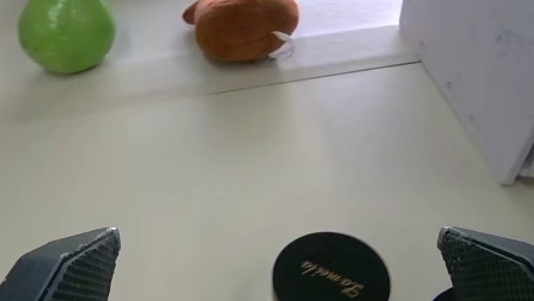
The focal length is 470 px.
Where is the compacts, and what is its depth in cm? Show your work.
Pixel: (329, 285)
Opposite edges: (272, 288), (390, 288)
Size in the image = 390 - 272 = 118 px
True size ≈ 5.0 cm
Depth = focal length * true size / size in the image = 470 * 5.0 / 118 = 19.9 cm
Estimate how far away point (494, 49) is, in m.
0.265
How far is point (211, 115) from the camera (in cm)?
33.7
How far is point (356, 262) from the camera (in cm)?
20.9
